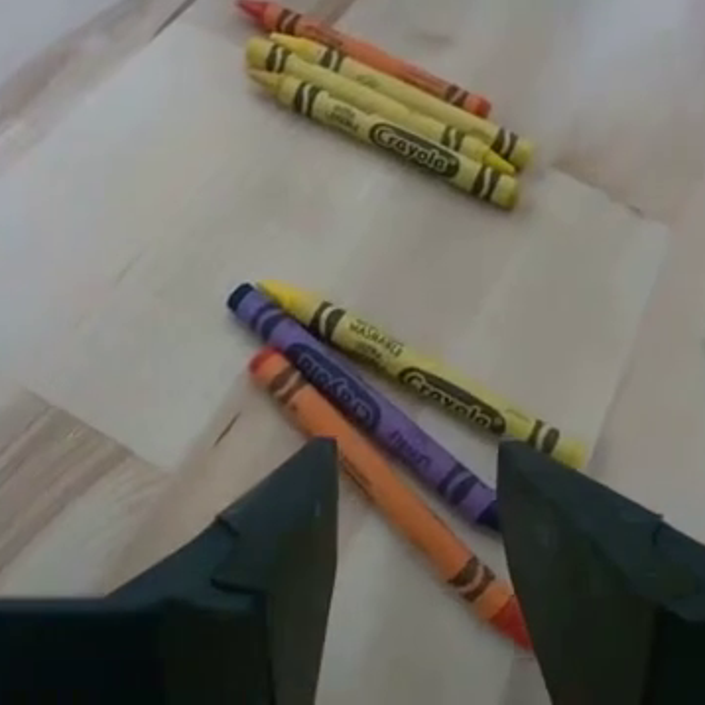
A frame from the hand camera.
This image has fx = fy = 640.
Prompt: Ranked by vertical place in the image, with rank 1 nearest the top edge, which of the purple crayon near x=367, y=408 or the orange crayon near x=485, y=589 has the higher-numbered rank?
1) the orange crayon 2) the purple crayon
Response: 1

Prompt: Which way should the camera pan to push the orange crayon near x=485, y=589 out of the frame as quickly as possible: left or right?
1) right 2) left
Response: 2

